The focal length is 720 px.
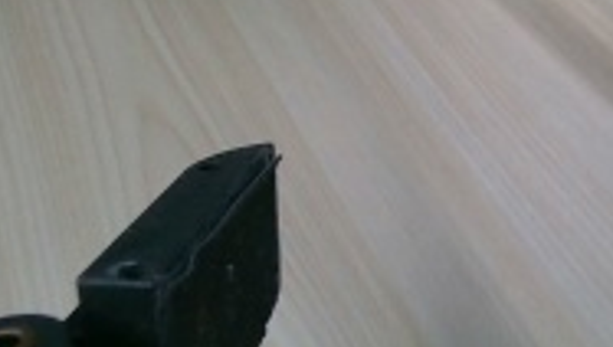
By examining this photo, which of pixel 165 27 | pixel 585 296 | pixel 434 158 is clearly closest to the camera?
pixel 585 296

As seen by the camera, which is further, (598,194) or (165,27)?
(165,27)

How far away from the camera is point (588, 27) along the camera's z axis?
19.8cm

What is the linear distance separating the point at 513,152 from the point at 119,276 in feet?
0.444

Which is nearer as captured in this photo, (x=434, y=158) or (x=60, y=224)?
(x=434, y=158)

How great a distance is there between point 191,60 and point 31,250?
0.237 ft

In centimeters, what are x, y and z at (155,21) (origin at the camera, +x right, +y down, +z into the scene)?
(-4.9, -5.2, 25.1)

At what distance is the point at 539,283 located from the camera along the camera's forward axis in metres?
0.161

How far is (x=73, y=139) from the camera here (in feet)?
0.752

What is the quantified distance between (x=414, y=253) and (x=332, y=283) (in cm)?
2.1

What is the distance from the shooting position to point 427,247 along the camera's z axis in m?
0.174

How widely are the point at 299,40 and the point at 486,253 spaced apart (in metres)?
0.096

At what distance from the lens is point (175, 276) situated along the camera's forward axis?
2.67 inches

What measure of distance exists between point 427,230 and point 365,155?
3.0 centimetres

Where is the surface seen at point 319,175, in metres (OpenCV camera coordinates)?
(0.004, 0.000, 0.196)

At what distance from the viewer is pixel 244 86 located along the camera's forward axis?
223mm

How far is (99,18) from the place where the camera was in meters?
0.260

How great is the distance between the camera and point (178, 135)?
21.8cm

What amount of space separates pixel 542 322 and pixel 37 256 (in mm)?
134

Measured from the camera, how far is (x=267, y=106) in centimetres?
21.5

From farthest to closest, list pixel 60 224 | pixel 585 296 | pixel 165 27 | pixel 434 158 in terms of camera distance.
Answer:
1. pixel 165 27
2. pixel 60 224
3. pixel 434 158
4. pixel 585 296

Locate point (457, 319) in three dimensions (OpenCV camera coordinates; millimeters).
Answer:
(35, 34, 162)

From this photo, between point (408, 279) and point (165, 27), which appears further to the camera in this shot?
point (165, 27)
